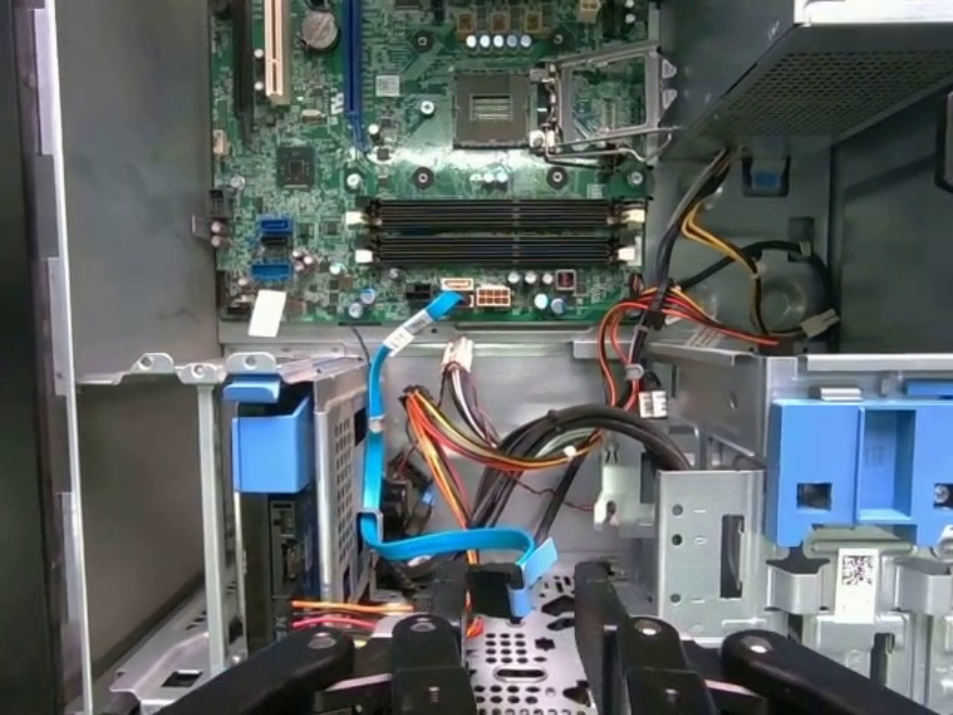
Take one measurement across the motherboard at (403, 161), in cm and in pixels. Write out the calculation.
Real size ~ 24.4 cm
Edges: (213, 161), (645, 161)
Size in the image = 645 - 213 = 432 px
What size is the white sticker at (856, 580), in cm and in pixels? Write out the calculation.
Real size ~ 2.5 cm
Edges: (854, 621), (859, 548)
Size in the image = sqrt((859 - 854)**2 + (621 - 548)**2) = 73 px
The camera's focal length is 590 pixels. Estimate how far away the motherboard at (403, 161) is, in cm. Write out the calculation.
Depth = focal length * real size / size in the image = 590 * 24.4 / 432 = 33.3 cm
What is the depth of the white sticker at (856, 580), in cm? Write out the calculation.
Depth = focal length * real size / size in the image = 590 * 2.5 / 73 = 20.2 cm
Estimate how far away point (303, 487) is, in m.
0.208
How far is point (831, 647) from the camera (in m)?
0.196
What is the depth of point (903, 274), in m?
0.278
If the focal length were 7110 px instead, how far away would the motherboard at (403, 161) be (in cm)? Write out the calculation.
Depth = focal length * real size / size in the image = 7110 * 24.4 / 432 = 401.6 cm
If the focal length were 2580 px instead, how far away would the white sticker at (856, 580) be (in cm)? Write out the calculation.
Depth = focal length * real size / size in the image = 2580 * 2.5 / 73 = 88.4 cm
